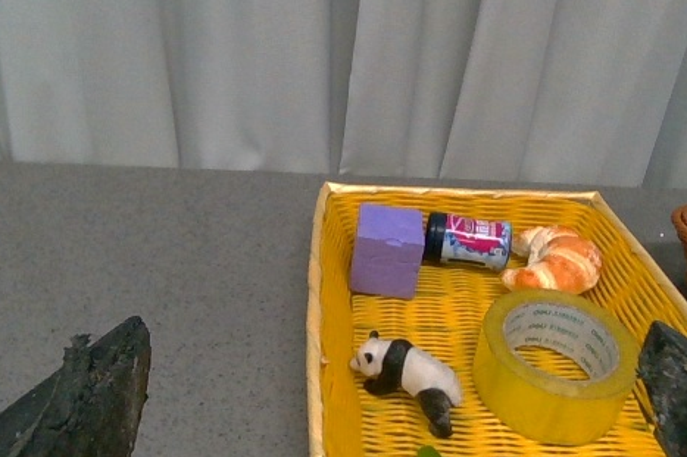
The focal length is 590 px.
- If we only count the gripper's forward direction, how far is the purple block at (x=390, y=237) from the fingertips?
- 0.351 metres
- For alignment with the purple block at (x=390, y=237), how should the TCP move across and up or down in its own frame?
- 0.036 metres to the right and 0.186 metres down
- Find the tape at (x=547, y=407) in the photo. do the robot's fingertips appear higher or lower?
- Higher
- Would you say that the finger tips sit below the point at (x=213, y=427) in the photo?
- No
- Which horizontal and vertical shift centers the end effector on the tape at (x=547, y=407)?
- 0.133 metres to the right and 0.232 metres down
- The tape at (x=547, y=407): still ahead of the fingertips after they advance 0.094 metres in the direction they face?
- Yes
